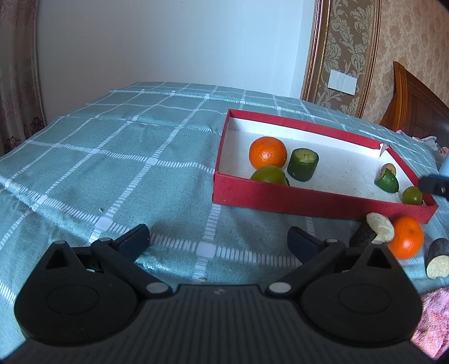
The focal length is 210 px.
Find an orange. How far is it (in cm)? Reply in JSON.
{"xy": [267, 151], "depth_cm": 21.8}
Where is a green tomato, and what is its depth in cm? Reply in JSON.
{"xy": [268, 173], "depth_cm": 18.2}
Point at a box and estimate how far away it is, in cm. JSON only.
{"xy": [345, 173], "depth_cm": 26.2}
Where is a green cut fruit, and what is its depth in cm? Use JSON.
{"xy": [387, 182], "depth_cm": 22.7}
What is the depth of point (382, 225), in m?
0.137
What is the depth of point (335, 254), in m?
0.079
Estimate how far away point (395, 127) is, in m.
0.836
